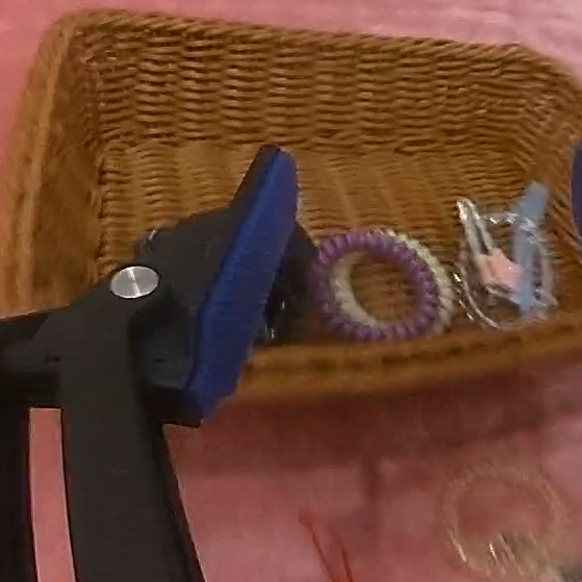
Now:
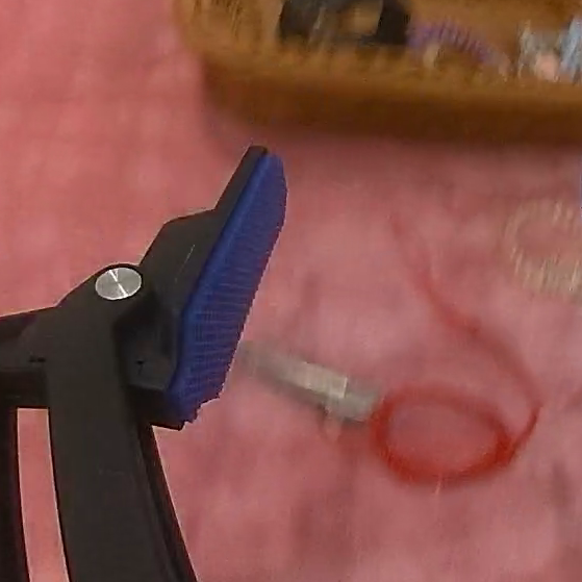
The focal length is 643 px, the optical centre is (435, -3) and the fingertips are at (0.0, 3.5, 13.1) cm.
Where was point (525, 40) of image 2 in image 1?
[466, 223]
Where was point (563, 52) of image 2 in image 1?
[514, 240]
